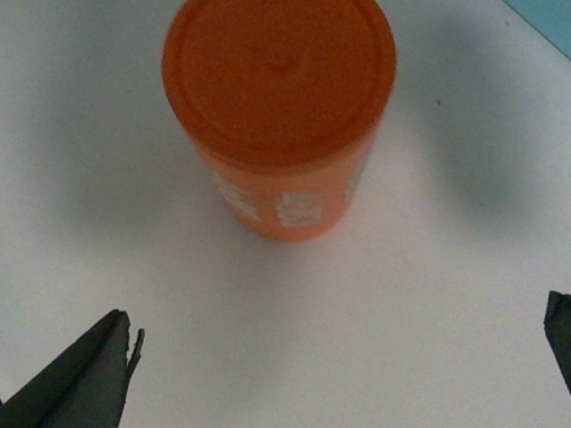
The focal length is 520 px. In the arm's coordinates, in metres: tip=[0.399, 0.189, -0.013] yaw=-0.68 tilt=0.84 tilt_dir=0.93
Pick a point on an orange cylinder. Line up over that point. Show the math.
Orange cylinder: at (279, 57)
Spot straight below the gripper: (305, 334)
Gap right in the image ≈ -0.008 m
Gap up in the image ≈ 0.048 m
Image right, in the arm's axes = (cos(yaw), sin(yaw)) = (cos(-0.68), sin(-0.68)) = (0.778, -0.629)
Image up, in the arm's axes = (-sin(yaw), cos(yaw)) = (0.629, 0.778)
Move = gap right * image right + gap up * image up = -0.008 * (0.778, -0.629) + 0.048 * (0.629, 0.778) = (0.024, 0.042) m
Goal = tip + move = (0.399, 0.189) + (0.024, 0.042) = (0.423, 0.231) m
Length of the move = sqrt(0.024^2 + 0.042^2) = 0.048 m
Lined up before moving (within 0.02 m)? 0.048 >= 0.02, so no
